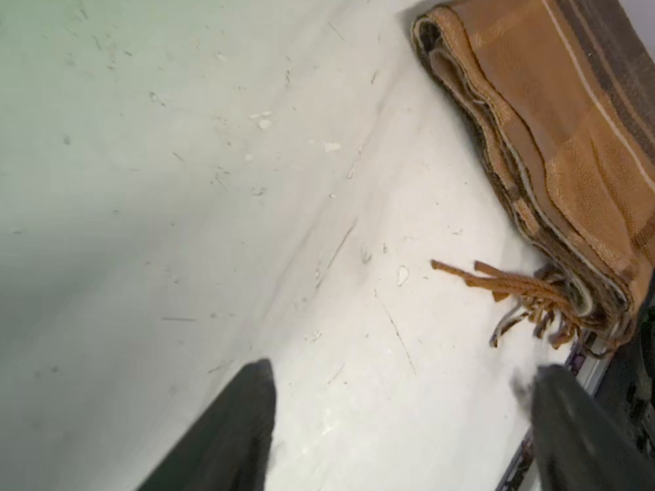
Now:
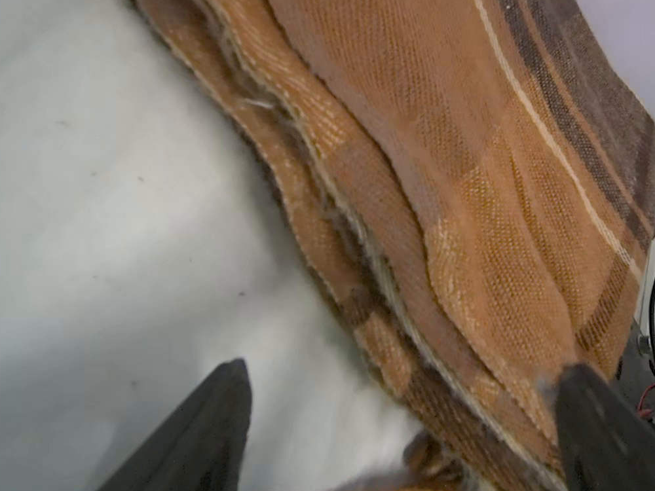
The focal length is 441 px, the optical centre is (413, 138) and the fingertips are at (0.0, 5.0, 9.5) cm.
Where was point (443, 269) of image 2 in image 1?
[553, 183]
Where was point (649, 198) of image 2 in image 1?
out of view
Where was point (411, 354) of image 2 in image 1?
[538, 219]
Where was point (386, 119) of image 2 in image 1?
[526, 111]
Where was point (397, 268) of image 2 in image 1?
[532, 176]
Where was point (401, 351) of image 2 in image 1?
[533, 216]
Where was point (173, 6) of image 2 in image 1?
[445, 65]
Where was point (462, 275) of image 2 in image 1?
[563, 188]
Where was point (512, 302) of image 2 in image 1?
[590, 209]
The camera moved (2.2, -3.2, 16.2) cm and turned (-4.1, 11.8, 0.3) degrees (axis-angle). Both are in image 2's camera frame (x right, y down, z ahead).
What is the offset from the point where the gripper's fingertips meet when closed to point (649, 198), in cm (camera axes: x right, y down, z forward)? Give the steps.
In image 1: out of view, so can't triangulate
Estimated depth ≈ 23.3 cm
Right of the camera ≈ 12.5 cm
Down from the camera ≈ 2.9 cm
From the fingertips = (right, down, depth) − fingertips = (12.5, 2.9, 23.3) − (0.0, 5.0, 9.5) = (12.5, -2.1, 13.8) cm
Would the fingertips close on that exact spot? no
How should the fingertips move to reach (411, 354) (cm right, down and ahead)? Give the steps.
In image 1: (538, 219)
Lens distortion: small
With the camera's turn undone = (538, 219) rotated by (4.1, -11.8, -0.3) degrees = (444, 184)
Disparity in y = 184 − 354 = -170 px
Pixels from centre = 184 − 138 = 46 px
Depth = (focal length × move down − pixels from centre × move ahead) / disparity = (441 × (-3.2) − 46 × 16.2) / (-170) = (-1411.2 − 745.2) / (-170) = -2156.4 / (-170) = 12.7 cm
Right of the camera ≈ -0.1 cm
Down from the camera ≈ 5.8 cm
From the fingertips = (right, down, depth) − fingertips = (-0.1, 5.8, 12.7) − (0.0, 5.0, 9.5) = (-0.1, 0.8, 3.2) cm
Would the fingertips close on that exact spot? no
